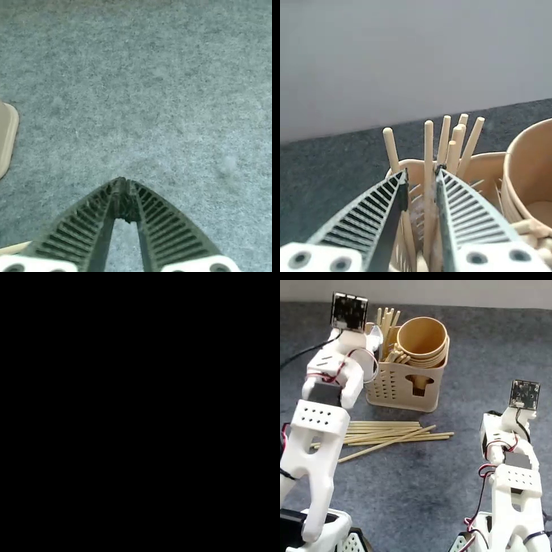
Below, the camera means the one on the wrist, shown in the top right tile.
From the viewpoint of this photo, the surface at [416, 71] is 367 mm away.
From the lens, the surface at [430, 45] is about 339 mm away.
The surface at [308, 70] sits 341 mm from the camera.
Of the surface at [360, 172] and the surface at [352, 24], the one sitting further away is the surface at [360, 172].
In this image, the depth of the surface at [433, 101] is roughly 413 mm.
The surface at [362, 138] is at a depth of 422 mm.
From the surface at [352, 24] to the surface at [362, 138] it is 181 mm.
